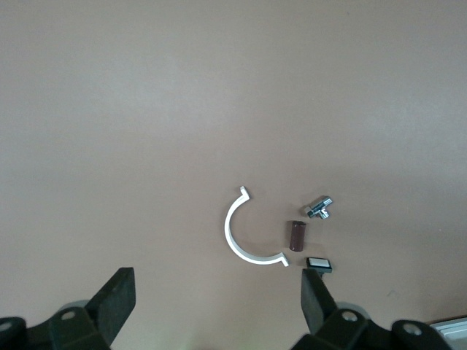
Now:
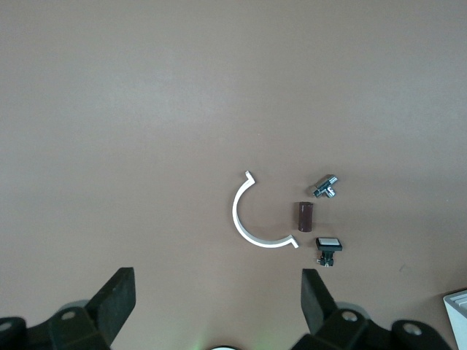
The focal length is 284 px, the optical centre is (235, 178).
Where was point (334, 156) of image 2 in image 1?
[330, 178]
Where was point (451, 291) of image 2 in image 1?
[437, 319]
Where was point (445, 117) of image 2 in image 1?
[444, 147]
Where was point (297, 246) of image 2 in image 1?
[287, 265]
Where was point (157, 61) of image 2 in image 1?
[160, 70]
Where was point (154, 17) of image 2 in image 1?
[159, 26]
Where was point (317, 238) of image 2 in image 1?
[308, 257]
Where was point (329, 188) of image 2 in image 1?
[323, 210]
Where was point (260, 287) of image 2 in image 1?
[248, 302]
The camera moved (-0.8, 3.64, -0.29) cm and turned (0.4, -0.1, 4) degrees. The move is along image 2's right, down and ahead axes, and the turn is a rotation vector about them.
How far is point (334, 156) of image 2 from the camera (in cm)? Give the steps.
Match in image 1: (330, 178)
Lens distortion: small
With the camera's turn undone = (330, 178) rotated by (-0.4, 0.1, -4) degrees = (330, 173)
Shift in y = 173 - 156 = 17 px
Pixels from centre = 173 - 178 = -5 px
Depth = (focal length * move down - pixels from centre * move ahead) / shift = (284 * 3.64 - (-5) * (-0.29)) / 17 = (1033.76 - 1.45) / 17 = 1032.31 / 17 = 60.7 cm
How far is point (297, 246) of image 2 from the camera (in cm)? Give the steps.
Match in image 1: (287, 265)
Lens distortion: small
With the camera's turn undone = (287, 265) rotated by (-0.4, 0.1, -4) degrees = (294, 263)
Shift in y = 263 - 246 = 17 px
Pixels from centre = 263 - 178 = 85 px
Depth = (focal length * move down - pixels from centre * move ahead) / shift = (284 * 3.64 - 85 * (-0.29)) / 17 = (1033.76 - (-24.65)) / 17 = 1058.41 / 17 = 62.3 cm
